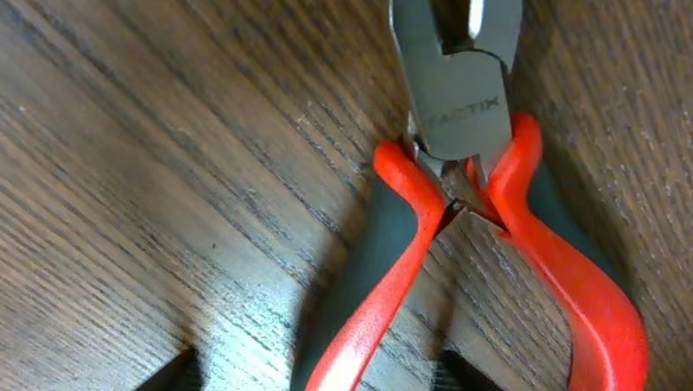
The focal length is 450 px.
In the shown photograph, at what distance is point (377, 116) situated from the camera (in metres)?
0.075

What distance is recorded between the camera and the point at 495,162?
2.70 inches

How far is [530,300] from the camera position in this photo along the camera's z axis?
0.322ft

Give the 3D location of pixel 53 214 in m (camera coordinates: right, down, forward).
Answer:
(-0.051, 0.003, 0.076)

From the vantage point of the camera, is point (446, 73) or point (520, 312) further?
point (520, 312)

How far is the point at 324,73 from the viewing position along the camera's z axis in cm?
7.1

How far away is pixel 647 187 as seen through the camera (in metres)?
0.089

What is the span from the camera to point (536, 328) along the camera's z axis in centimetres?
10.2

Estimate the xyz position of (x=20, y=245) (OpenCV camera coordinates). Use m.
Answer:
(-0.059, 0.009, 0.078)

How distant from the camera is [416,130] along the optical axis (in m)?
0.068

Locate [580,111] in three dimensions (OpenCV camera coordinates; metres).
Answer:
(0.039, -0.014, 0.079)

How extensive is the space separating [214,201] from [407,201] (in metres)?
0.034

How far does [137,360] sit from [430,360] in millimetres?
65

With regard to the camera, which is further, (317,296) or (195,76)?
(317,296)

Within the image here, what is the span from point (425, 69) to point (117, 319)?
0.245 ft

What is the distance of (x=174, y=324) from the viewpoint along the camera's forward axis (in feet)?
0.295

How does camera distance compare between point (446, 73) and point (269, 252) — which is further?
point (269, 252)

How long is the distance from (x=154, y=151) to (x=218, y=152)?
0.010 m

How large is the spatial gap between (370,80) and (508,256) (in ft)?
0.150

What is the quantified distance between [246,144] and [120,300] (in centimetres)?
4.2

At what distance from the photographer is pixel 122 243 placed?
0.263ft
